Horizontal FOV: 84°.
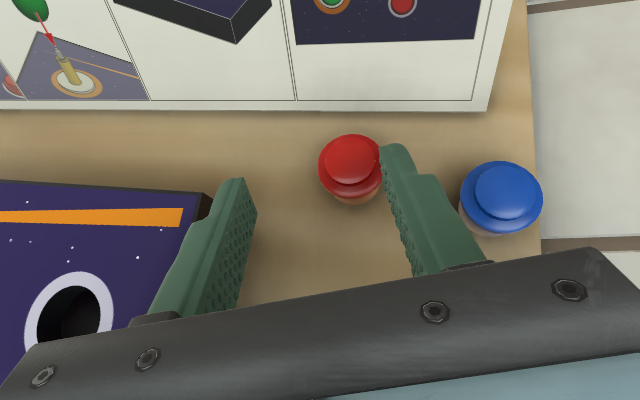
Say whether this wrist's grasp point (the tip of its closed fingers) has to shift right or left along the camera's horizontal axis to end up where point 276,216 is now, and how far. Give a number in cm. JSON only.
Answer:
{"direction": "left", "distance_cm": 2.3}

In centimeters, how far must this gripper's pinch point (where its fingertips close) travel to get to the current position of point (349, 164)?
2.9

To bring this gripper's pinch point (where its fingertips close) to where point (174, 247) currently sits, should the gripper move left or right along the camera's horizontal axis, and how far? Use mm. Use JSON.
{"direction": "left", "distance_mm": 60}

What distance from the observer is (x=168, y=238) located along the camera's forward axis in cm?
15.3

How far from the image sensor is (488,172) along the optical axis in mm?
162

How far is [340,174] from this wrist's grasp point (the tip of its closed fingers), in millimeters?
25

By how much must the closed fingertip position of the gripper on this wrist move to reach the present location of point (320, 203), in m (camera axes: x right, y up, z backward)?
(0.002, -0.010, -0.053)

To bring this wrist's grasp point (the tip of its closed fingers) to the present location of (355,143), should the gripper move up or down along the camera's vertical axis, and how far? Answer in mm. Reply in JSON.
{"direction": "up", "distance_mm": 20}

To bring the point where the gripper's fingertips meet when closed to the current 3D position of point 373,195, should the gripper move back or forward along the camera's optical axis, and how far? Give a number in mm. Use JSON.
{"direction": "forward", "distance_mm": 45}

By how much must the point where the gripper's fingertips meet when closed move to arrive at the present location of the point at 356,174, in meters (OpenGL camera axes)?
(0.020, 0.004, -0.020)

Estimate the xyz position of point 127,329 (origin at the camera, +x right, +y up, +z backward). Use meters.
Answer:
(-0.038, -0.026, -0.071)

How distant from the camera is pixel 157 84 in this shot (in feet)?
0.746

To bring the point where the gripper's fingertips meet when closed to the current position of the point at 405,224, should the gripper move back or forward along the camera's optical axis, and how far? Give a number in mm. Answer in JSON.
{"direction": "back", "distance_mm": 51}

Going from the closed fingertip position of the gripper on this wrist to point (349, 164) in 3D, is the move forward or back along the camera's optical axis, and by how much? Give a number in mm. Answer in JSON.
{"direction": "forward", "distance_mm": 22}

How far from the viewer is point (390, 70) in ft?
0.635

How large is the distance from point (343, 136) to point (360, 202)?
37mm

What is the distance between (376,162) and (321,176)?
29 millimetres

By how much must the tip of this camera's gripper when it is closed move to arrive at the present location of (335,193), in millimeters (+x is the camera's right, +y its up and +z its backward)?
(10, -5, -26)

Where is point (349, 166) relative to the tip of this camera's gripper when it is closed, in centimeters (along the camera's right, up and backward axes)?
(1.7, 0.9, -2.1)

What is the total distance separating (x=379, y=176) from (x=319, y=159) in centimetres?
3.2
